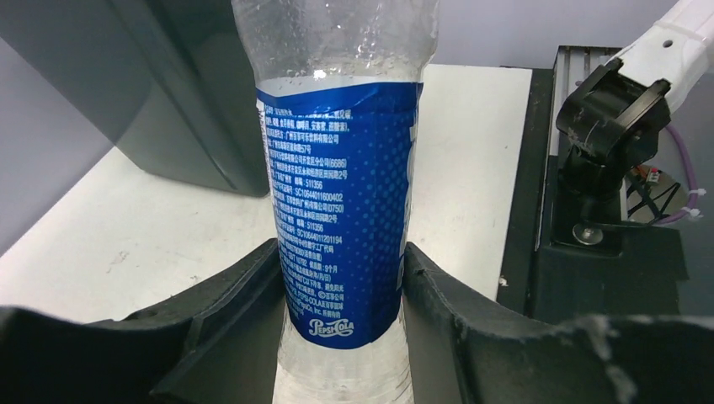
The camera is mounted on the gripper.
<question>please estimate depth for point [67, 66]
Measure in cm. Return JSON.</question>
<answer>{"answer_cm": 40.9}</answer>
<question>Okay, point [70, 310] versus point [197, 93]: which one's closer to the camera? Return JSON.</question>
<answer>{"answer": "point [197, 93]"}</answer>
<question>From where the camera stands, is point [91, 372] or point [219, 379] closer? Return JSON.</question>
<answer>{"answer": "point [91, 372]"}</answer>
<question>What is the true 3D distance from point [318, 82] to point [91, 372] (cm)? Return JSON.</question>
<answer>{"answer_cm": 6.9}</answer>
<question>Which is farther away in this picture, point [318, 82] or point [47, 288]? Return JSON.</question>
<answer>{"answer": "point [47, 288]"}</answer>
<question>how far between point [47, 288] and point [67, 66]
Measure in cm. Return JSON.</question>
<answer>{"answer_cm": 30.3}</answer>
